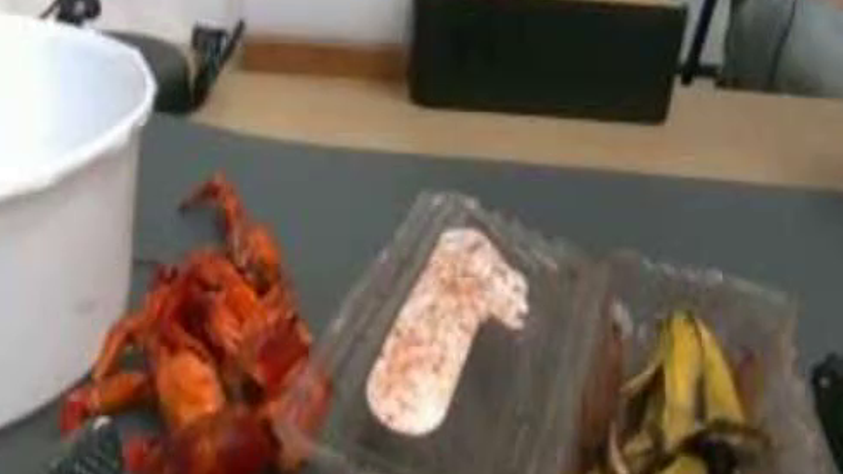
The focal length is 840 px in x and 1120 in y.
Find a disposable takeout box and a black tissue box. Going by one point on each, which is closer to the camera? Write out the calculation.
Disposable takeout box: pixel (492, 473), depth ≈ 32.7 cm
Black tissue box: pixel (497, 50), depth ≈ 70.5 cm
Comparison: 32.7 < 70.5
Closer to the camera: disposable takeout box
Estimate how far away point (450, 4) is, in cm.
68.9
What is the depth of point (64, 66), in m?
0.46
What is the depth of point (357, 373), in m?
0.35
